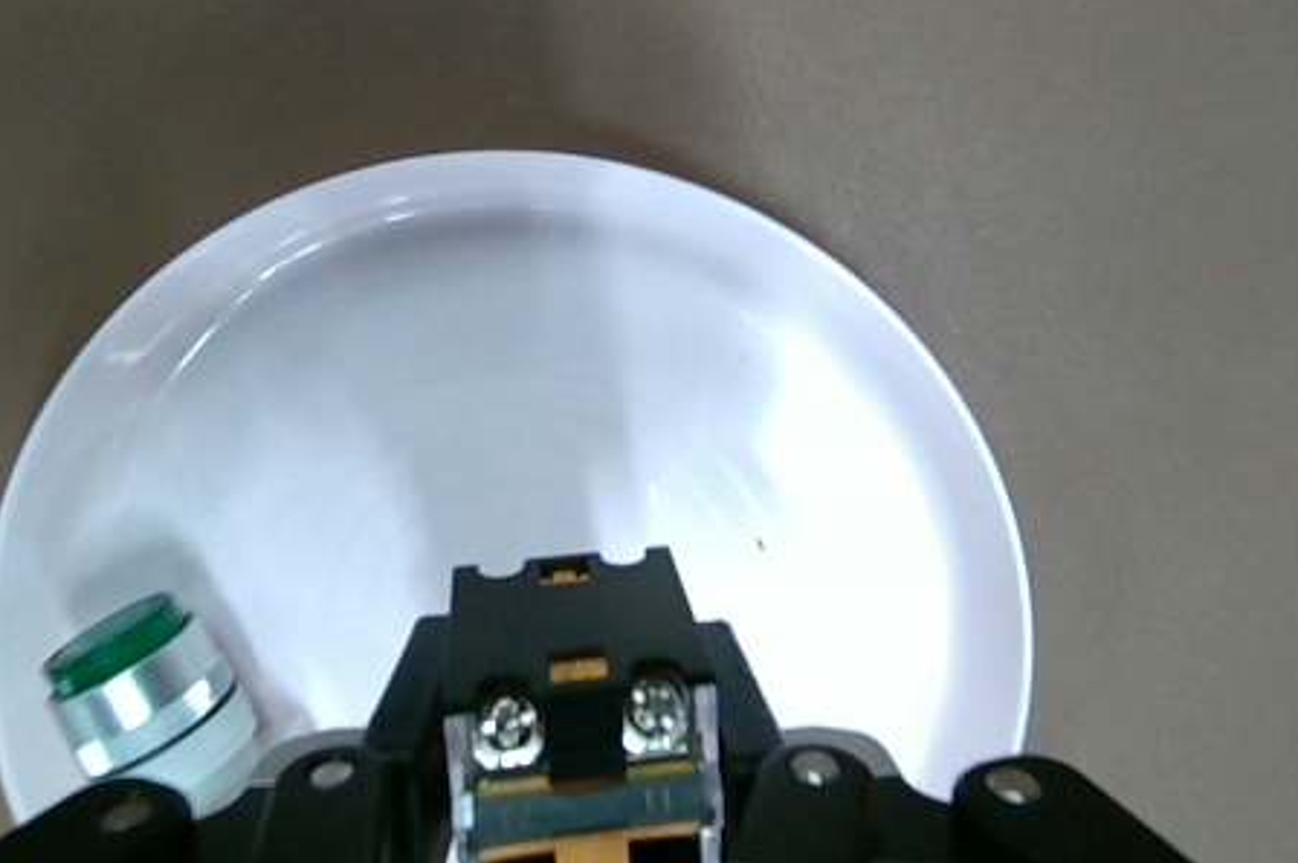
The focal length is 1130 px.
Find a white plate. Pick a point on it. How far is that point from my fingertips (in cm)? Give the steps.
Where the fingertips would meet: pixel (579, 676), depth ≈ 16.4 cm
White plate: pixel (424, 366), depth ≈ 20.2 cm
Forward = object depth - fingertip depth = 20.2 - 16.4 = 3.8 cm
Right of the fingertips ≈ -3.0 cm
Down from the fingertips ≈ -4.2 cm
Straight-line distance = sqrt(forward^2 + right^2 + down^2) = sqrt(3.8^2 + (-3.0)^2 + (-4.2)^2) = 6.4 cm
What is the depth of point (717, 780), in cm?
11.7
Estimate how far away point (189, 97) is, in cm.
19.8
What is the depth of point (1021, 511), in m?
0.215
